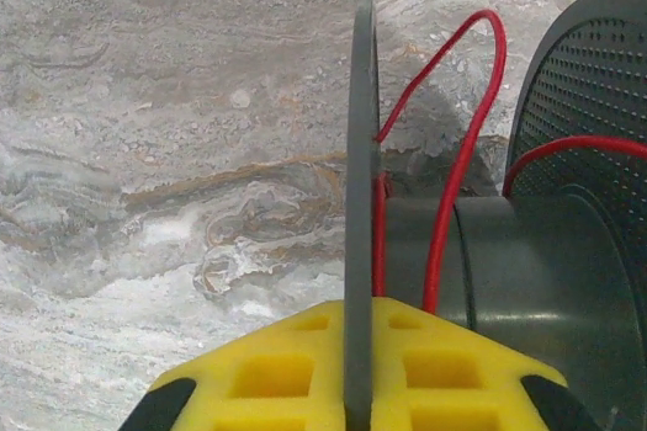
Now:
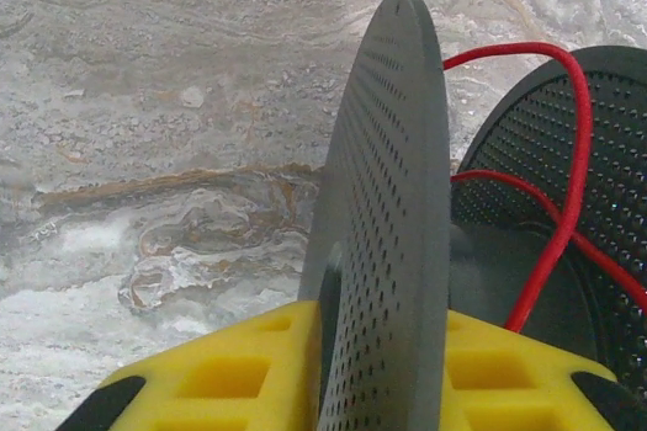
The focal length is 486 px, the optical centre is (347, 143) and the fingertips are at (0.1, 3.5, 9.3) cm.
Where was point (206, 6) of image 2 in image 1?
[245, 16]
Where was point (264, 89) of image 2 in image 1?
[302, 84]
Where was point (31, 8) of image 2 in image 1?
[107, 38]
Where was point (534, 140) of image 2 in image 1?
[560, 100]
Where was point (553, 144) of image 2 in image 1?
[575, 101]
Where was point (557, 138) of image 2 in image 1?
[577, 94]
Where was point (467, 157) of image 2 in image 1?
[514, 129]
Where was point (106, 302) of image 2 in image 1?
[184, 288]
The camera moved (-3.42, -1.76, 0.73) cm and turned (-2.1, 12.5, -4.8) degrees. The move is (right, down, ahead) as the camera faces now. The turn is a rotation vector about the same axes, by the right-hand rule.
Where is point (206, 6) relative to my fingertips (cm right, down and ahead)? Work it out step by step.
Match in image 1: (245, 16)
Lens distortion: small
Without the rotation = (245, 16) rotated by (2.1, -12.5, 4.8) degrees = (138, -27)
Shift in x = 138 − 206 = -68 px
Pixels from centre = 138 − 347 = -209 px
Depth = (focal length × move right − pixels from centre × move ahead) / shift = (486 × (-3.42) − (-209) × 0.73) / (-68) = (-1662.12 − (-152.57)) / (-68) = -1509.55 / (-68) = 22.2 cm
Right of the camera = (x − centre x) × depth / focal length = (206 − 347) × 22.2 / 486 = -6.4 cm
Down from the camera = (y − centre y) × depth / focal length = (6 − 143) × 22.2 / 486 = -6.3 cm
Offset = (right, down, depth) − fingertips = (-6.4, -6.3, 22.2) − (0.1, 3.5, 9.3) = (-6.5, -9.8, 12.9) cm
Between the fingers? no
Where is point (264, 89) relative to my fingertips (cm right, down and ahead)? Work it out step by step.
Match in image 1: (302, 84)
Lens distortion: small
Without the rotation = (302, 84) rotated by (2.1, -12.5, 4.8) degrees = (197, 54)
Shift in x = 197 − 264 = -67 px
Pixels from centre = 197 − 347 = -150 px
Depth = (focal length × move right − pixels from centre × move ahead) / shift = (486 × (-3.42) − (-150) × 0.73) / (-67) = (-1662.12 − (-109.5)) / (-67) = -1552.62 / (-67) = 23.2 cm
Right of the camera = (x − centre x) × depth / focal length = (264 − 347) × 23.2 / 486 = -4.0 cm
Down from the camera = (y − centre y) × depth / focal length = (89 − 143) × 23.2 / 486 = -2.6 cm
Offset = (right, down, depth) − fingertips = (-4.0, -2.6, 23.2) − (0.1, 3.5, 9.3) = (-4.1, -6.1, 13.9) cm
Between the fingers? no
